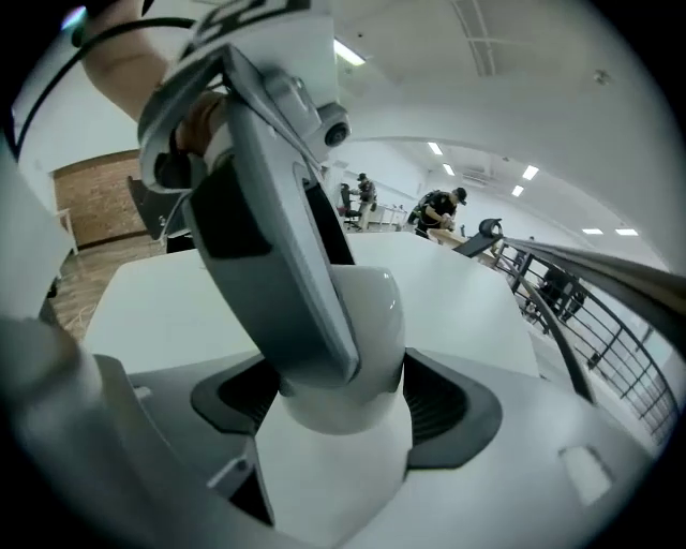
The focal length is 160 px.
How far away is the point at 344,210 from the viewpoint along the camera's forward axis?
4.16 m

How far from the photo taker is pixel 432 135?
196.5 centimetres

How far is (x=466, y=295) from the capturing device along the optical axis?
35.2 cm

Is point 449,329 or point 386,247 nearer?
point 449,329

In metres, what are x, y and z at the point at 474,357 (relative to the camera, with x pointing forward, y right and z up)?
(0.181, 0.193, -0.125)

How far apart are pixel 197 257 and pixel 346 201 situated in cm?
423.6

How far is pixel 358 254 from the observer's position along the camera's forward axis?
0.44 m

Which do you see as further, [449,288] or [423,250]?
[423,250]

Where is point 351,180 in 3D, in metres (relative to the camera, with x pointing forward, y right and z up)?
(4.220, 0.254, 2.576)

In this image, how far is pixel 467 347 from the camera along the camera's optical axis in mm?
198

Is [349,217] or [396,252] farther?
[349,217]

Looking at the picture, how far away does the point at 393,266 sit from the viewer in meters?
0.42

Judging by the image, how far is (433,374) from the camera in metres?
0.07

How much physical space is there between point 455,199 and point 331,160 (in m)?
3.02

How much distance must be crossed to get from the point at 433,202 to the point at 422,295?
2464mm

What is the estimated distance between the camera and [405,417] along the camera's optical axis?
0.393 ft

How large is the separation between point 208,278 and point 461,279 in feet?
2.08

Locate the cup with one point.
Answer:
(360, 323)
